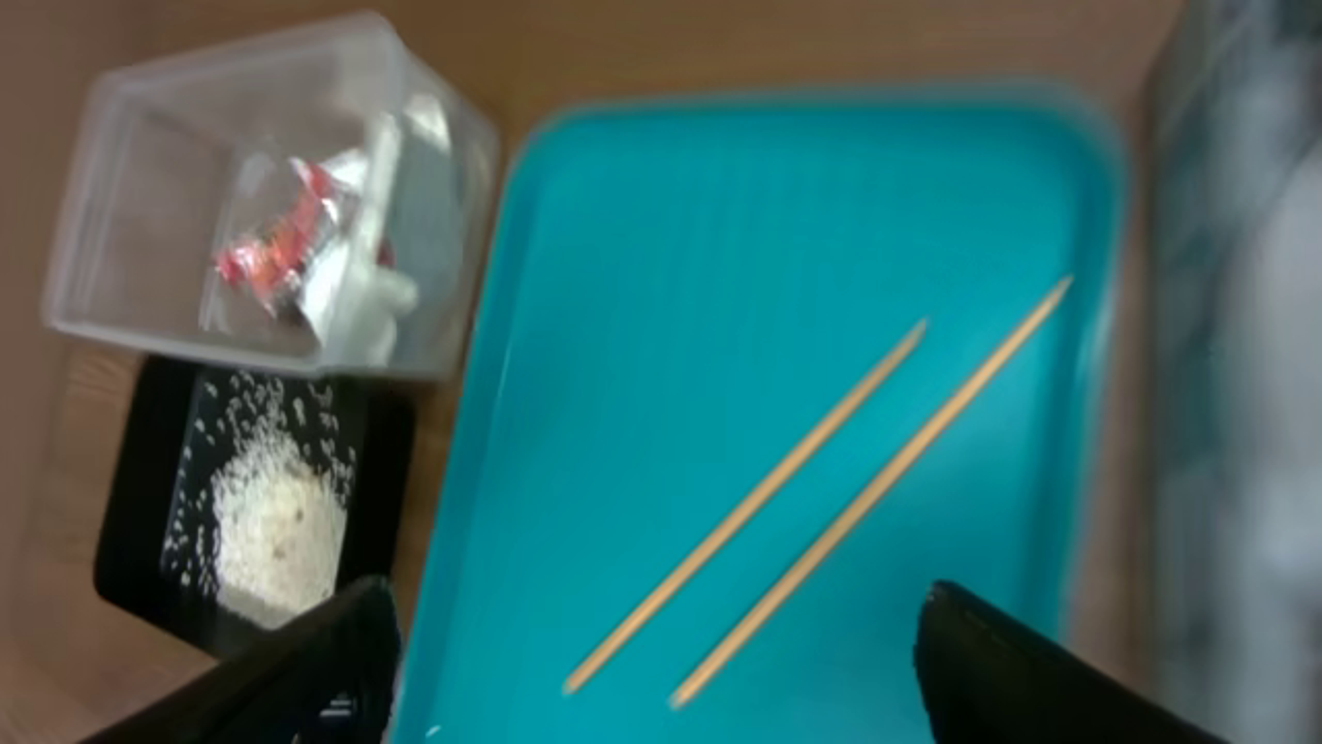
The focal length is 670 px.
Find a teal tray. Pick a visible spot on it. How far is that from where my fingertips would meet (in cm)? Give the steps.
Where the fingertips would meet: at (653, 615), depth ~ 9.5 cm
Teal tray: at (740, 234), depth ~ 33.3 cm
Ahead = object depth - fingertip depth = 33.3 - 9.5 = 23.8 cm
Right of the fingertips ~ 4.2 cm
Down from the fingertips ~ -10.1 cm
Total distance = sqrt(ahead**2 + right**2 + down**2) = sqrt(23.8**2 + 4.2**2 + (-10.1)**2) = 26.2 cm
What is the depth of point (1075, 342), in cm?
25.7
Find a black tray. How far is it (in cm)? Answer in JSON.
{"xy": [162, 478], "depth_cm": 52.3}
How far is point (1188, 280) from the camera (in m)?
0.24
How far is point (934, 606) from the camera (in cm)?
9.0
